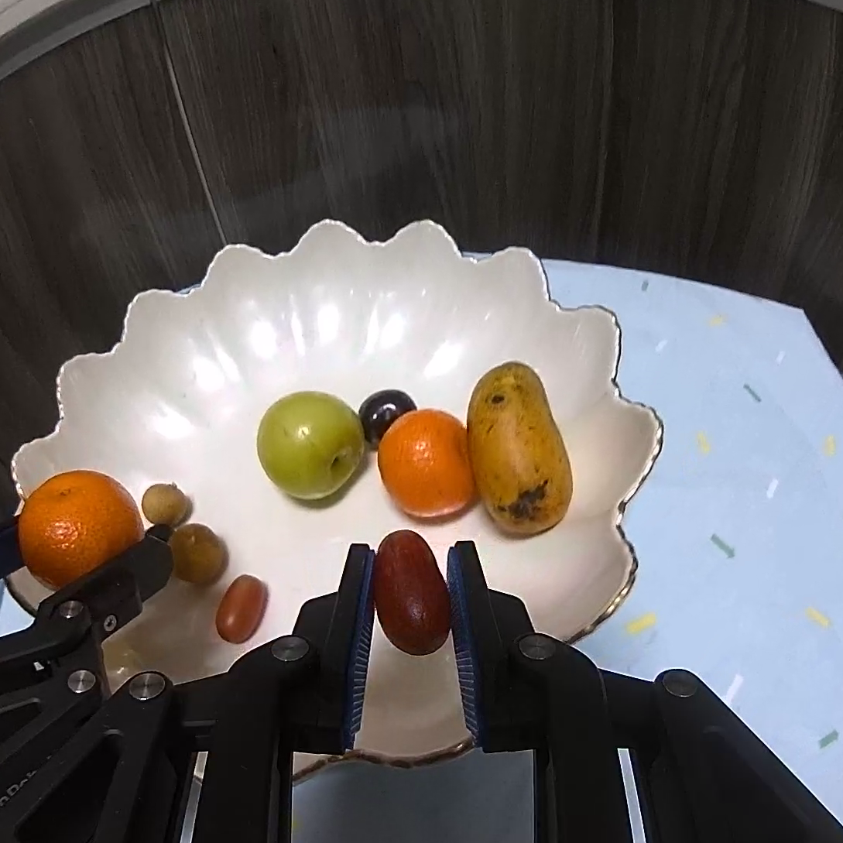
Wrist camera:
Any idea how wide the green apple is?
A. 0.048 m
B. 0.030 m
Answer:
A
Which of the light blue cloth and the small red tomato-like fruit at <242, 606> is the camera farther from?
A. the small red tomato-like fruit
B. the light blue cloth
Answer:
B
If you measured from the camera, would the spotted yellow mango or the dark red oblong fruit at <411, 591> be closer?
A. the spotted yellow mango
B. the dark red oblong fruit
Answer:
B
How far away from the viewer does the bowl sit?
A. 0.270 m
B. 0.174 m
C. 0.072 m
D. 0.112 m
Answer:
A
